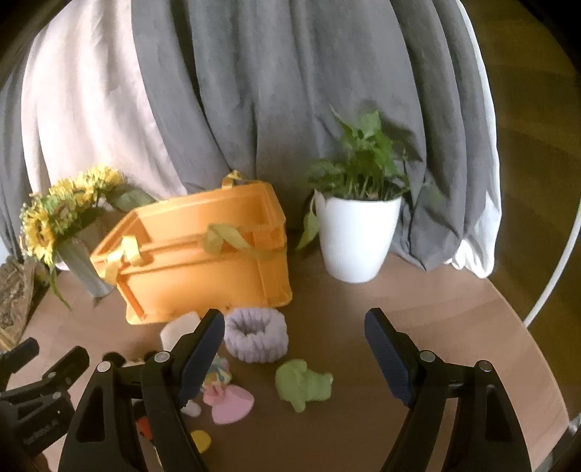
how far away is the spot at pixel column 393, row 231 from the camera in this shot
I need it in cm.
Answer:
32.6 centimetres
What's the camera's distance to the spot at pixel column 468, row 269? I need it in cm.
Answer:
36.7 centimetres
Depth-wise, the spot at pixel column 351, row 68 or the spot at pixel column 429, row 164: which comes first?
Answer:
the spot at pixel column 351, row 68
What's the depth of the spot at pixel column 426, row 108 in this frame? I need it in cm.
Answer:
26.4 centimetres
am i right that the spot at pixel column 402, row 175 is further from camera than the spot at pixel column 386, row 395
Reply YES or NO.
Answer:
YES
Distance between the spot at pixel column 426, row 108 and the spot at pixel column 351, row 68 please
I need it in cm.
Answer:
14.0 centimetres
